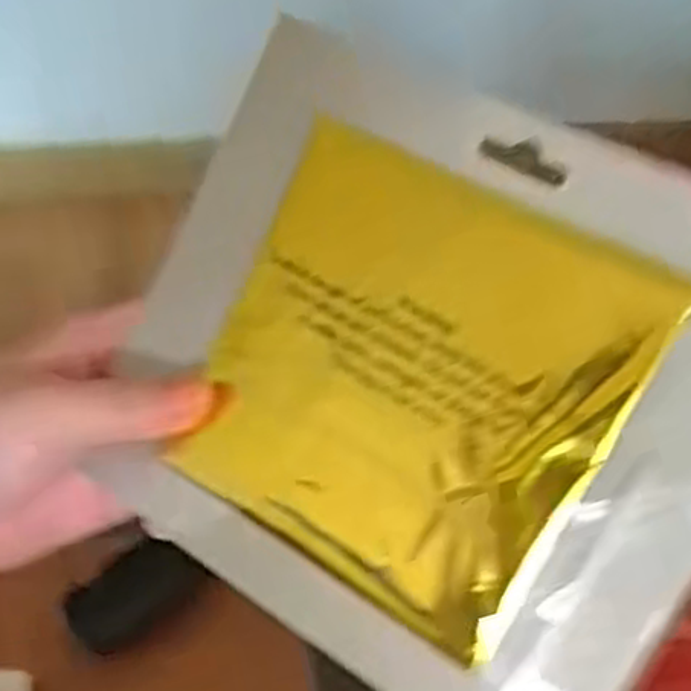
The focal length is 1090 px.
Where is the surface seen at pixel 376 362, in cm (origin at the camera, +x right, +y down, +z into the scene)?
(0.9, 0.5, 32.8)

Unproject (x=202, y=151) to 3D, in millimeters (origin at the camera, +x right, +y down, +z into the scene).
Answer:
(-225, -298, 1729)

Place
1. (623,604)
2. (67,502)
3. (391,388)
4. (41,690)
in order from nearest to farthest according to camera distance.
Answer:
(623,604) < (391,388) < (67,502) < (41,690)

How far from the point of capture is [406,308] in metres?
0.323

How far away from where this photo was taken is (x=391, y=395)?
327 mm

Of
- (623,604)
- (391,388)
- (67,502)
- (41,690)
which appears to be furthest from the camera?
(41,690)

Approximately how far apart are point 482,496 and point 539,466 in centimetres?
1.8

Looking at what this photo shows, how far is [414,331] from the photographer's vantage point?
0.320 metres

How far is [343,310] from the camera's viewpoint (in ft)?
1.077

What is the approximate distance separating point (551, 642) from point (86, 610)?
0.477 meters

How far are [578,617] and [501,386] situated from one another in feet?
0.218

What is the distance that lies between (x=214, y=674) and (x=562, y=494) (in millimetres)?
444

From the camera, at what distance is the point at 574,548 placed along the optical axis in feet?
0.985

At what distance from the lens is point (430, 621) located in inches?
12.30

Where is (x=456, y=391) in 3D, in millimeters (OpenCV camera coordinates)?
(31, 14, 315)

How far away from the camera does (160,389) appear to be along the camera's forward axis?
13.95 inches

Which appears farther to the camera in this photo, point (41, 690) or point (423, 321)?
point (41, 690)

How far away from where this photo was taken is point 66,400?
1.164 feet

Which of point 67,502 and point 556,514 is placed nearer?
point 556,514

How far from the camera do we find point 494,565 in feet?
1.011

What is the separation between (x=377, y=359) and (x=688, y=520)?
0.320 feet

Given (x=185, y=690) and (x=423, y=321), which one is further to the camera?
(x=185, y=690)

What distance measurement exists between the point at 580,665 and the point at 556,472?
2.08 inches
